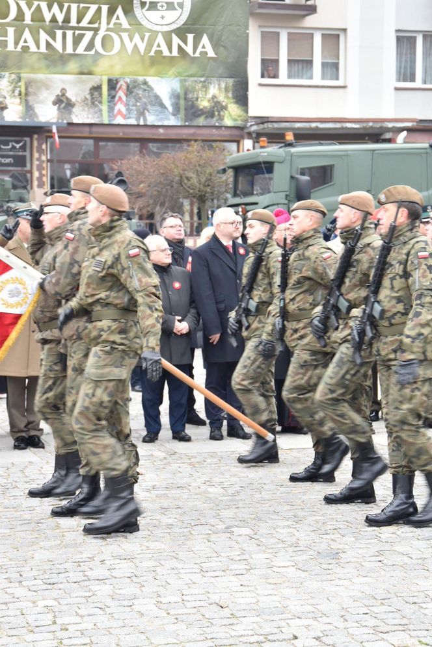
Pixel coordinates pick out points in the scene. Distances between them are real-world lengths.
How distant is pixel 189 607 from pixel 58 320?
3.50m

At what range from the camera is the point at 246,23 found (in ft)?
160

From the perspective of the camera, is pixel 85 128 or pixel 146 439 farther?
pixel 85 128

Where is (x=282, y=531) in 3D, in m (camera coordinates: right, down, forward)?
(0.40, 1.24, 9.85)

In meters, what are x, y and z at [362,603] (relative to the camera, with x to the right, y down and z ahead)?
(0.68, 1.31, 7.71)

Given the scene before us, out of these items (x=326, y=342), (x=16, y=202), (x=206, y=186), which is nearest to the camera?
(x=326, y=342)

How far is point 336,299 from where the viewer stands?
11.2m

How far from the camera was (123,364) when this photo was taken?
9.89 meters

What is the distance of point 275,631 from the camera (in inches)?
280

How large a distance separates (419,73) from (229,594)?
45.2 m

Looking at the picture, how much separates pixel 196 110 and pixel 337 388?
3791cm

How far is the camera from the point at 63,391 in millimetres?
11043

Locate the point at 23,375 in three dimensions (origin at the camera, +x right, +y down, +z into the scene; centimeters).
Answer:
(-166, 45, 1419)

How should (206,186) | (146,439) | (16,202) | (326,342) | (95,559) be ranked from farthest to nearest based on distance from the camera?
(206,186) > (16,202) > (146,439) > (326,342) > (95,559)

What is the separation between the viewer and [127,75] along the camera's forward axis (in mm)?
47173

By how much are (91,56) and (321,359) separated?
35764 millimetres

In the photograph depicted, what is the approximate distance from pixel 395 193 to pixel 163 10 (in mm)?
38093

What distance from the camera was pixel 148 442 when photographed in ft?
48.1

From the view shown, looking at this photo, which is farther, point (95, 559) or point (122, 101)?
point (122, 101)

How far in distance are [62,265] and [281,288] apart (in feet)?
8.08

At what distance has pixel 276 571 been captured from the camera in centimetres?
855

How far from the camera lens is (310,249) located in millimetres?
12134
